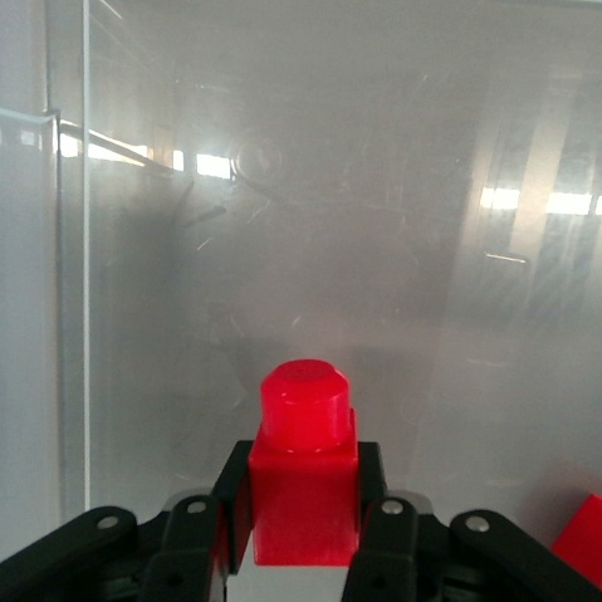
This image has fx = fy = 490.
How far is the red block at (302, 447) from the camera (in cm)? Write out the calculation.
Actual span: about 6.0 cm
Endpoints: (301, 360), (305, 564)
Span in pixels = sqrt((305 - 301)^2 + (564 - 360)^2) = 204 px
Depth = focal length * actual span / span in pixels = 490 * 6.0 / 204 = 14.4 cm
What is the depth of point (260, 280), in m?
0.19
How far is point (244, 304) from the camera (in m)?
0.19
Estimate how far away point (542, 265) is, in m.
0.18
